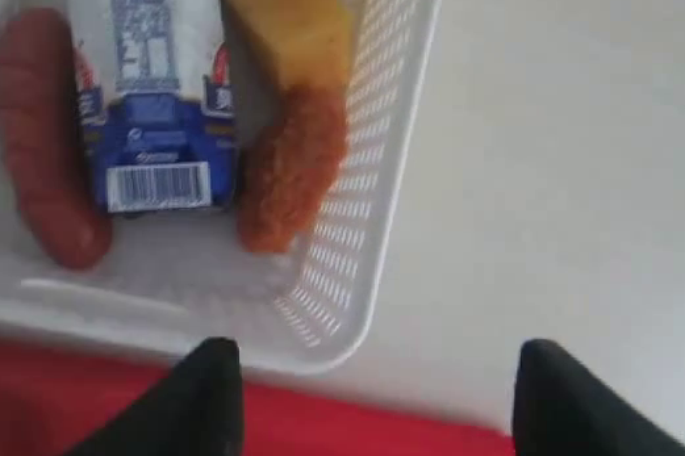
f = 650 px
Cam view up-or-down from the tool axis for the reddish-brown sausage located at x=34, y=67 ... Up
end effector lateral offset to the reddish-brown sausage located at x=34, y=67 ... 116 mm left
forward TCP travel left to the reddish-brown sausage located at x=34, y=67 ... 125 mm
